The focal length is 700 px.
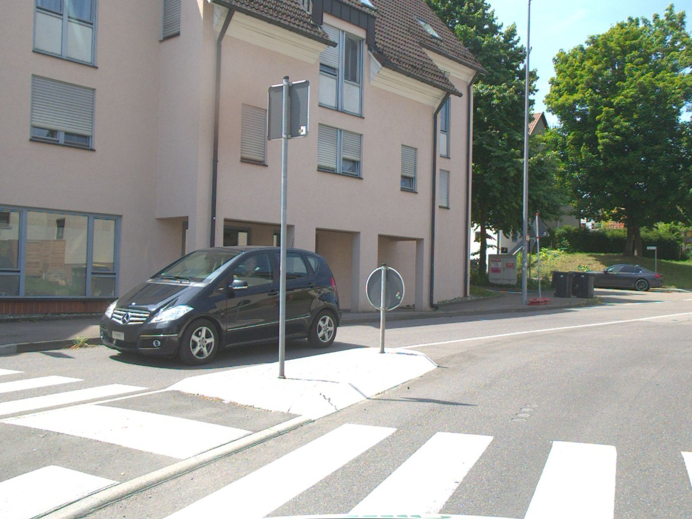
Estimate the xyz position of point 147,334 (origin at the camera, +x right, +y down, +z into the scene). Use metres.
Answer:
(-2.59, 0.93, 9.15)

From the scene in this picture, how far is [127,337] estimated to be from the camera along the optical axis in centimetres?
928

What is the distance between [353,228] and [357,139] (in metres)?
2.50

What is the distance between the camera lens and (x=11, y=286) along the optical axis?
15.0 meters

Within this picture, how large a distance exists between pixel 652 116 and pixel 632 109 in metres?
1.84

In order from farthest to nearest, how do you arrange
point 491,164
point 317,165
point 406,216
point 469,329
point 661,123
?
point 661,123 → point 491,164 → point 406,216 → point 317,165 → point 469,329

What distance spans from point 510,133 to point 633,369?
21498mm

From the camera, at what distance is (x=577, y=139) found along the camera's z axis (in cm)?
4658

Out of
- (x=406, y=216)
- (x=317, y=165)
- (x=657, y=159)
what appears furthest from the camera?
(x=657, y=159)

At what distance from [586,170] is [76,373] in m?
42.7

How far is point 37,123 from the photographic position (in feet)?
50.1

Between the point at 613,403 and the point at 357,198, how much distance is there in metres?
13.4

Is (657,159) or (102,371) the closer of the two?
(102,371)

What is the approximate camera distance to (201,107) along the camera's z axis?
16.3 metres

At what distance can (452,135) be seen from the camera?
2677 centimetres

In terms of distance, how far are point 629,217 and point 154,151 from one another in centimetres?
4036

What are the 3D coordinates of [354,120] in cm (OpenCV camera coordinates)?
(26, -384, 2013)

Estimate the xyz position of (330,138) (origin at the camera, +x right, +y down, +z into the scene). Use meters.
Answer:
(-0.42, -3.22, 19.45)

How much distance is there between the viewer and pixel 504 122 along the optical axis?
102 ft

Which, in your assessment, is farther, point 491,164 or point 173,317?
point 491,164

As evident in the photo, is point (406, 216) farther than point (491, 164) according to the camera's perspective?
No

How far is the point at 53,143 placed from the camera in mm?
15559

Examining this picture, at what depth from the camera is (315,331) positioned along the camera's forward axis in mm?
11241
